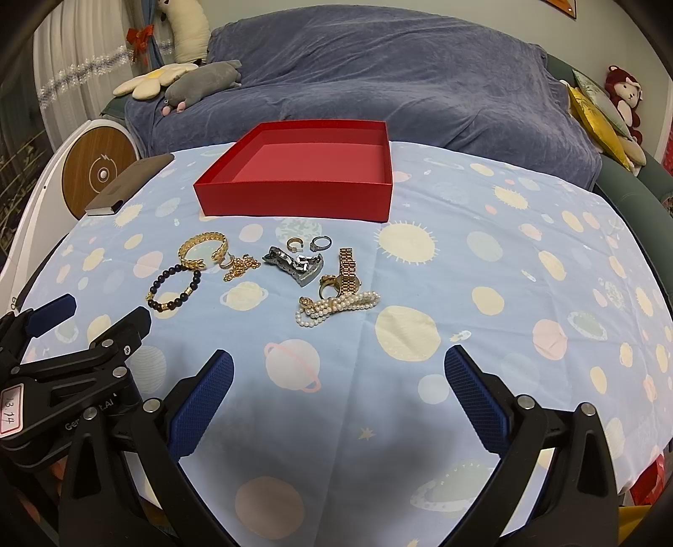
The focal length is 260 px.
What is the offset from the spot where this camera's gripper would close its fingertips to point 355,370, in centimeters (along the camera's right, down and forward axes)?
(1.2, 3.5, 5.0)

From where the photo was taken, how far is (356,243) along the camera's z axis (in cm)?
26.6

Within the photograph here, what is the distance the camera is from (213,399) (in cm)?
8.5

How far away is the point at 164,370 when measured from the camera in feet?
0.57

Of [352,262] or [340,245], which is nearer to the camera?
[352,262]

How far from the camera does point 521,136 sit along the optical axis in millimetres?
680

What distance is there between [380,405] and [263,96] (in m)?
1.07

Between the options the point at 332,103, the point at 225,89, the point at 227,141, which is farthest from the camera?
the point at 225,89

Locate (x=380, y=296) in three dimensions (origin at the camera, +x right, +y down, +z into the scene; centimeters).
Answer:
(3.8, 2.0, 22.3)

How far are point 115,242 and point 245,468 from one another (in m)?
0.37

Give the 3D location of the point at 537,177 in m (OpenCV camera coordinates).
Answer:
(0.416, -0.198, 0.389)

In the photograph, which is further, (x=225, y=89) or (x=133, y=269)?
(x=225, y=89)

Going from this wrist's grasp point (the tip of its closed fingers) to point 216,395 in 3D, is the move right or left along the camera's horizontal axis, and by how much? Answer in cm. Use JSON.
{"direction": "left", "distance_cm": 4.9}

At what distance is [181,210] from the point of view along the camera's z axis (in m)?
0.33

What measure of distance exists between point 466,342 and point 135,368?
0.958ft

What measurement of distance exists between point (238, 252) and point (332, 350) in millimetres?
150

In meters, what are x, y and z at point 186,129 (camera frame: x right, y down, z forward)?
(-0.641, -0.612, 0.846)

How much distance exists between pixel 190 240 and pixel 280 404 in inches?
8.60

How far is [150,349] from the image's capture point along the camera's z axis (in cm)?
18.6

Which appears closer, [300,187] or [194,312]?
[194,312]

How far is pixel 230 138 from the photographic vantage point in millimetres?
862

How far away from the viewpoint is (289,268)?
0.779ft

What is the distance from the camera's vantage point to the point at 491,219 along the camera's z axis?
294mm

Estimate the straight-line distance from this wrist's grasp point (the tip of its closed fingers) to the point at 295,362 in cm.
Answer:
7.1

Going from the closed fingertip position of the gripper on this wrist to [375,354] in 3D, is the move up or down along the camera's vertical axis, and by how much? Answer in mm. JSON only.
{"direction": "down", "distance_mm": 25}

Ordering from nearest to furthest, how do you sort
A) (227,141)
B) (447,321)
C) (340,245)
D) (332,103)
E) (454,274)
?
(447,321), (454,274), (340,245), (332,103), (227,141)
